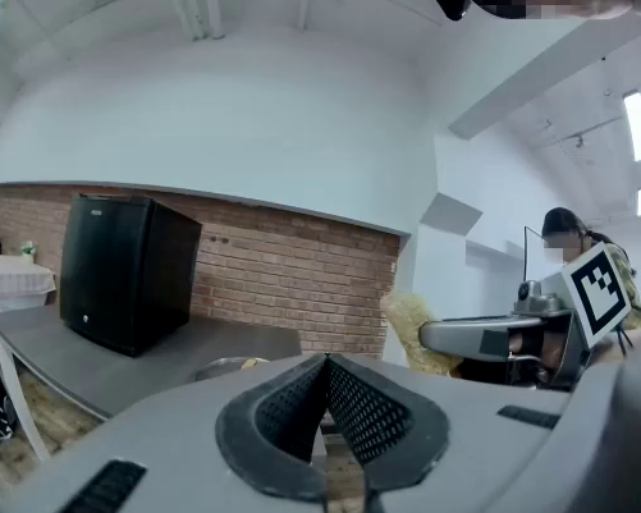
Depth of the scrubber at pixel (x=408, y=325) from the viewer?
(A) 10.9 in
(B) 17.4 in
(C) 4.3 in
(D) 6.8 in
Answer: (D) 6.8 in
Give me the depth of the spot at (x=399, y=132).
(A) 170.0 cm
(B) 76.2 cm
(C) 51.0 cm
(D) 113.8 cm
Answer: (D) 113.8 cm
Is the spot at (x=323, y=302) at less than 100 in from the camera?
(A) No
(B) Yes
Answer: (B) Yes
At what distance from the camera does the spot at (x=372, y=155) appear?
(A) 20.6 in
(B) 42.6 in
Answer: (B) 42.6 in
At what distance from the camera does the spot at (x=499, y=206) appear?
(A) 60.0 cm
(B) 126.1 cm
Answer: (B) 126.1 cm
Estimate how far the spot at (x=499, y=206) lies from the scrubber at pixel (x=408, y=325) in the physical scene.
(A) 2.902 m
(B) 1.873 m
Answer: (B) 1.873 m
